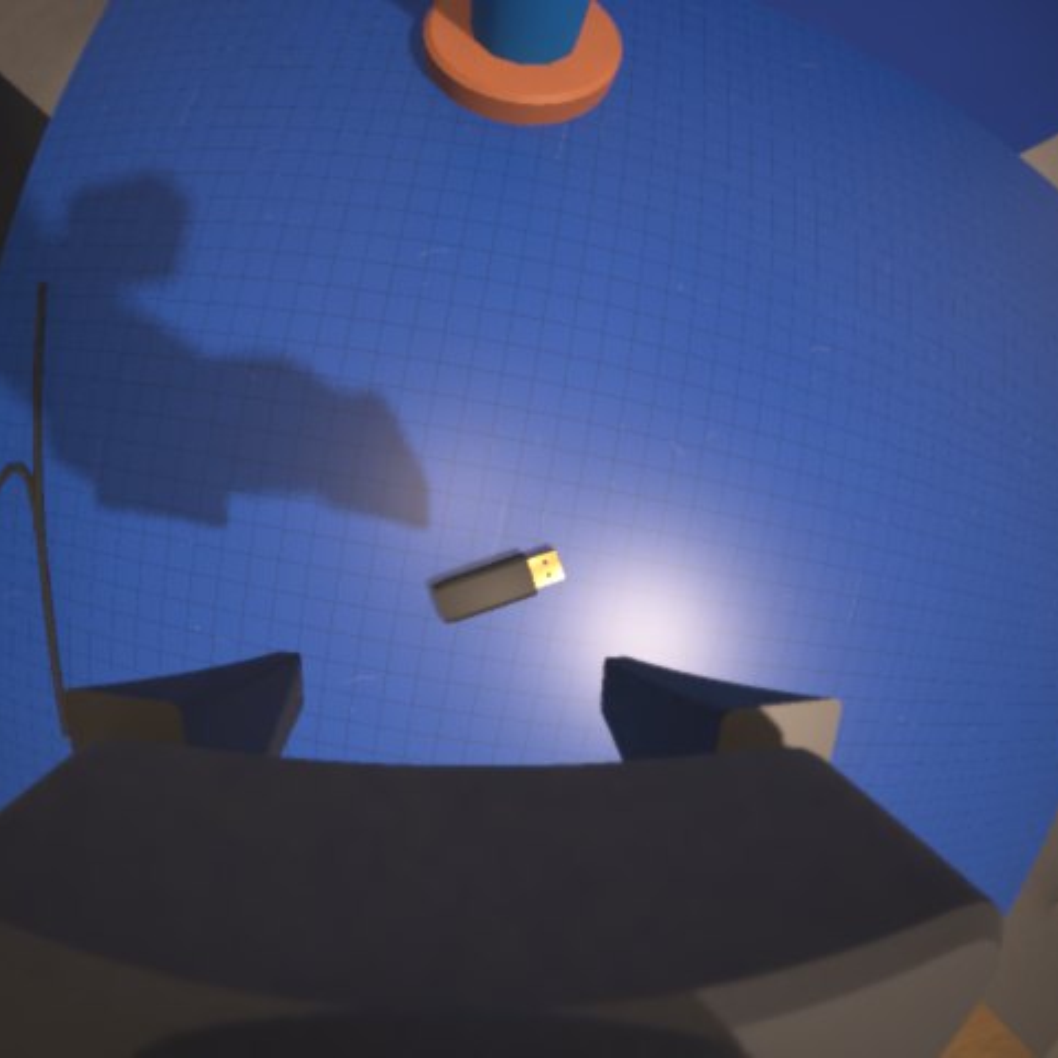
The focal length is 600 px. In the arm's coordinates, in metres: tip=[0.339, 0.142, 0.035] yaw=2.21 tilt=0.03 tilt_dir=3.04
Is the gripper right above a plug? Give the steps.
Plug: pixel (494, 585)
Spot straight below the gripper: (449, 600)
Error right in the image ≈ 0.018 m
Error up in the image ≈ 0.007 m
Image right, in the arm's axes = (cos(yaw), sin(yaw)) = (cos(2.21), sin(2.21)) = (-0.597, 0.803)
Image up, in the arm's axes = (-sin(yaw), cos(yaw)) = (-0.803, -0.597)
Move = error right * image right + error up * image up = 0.018 * (-0.597, 0.803) + 0.007 * (-0.803, -0.597) = (-0.016, 0.010) m
Target = tip + move = (0.339, 0.142) + (-0.016, 0.010) = (0.323, 0.152) m
Distance to move = sqrt((-0.016)^2 + 0.010^2) = 0.019 m
Lined up (within 0.02 m)? 0.019 < 0.02, so yes
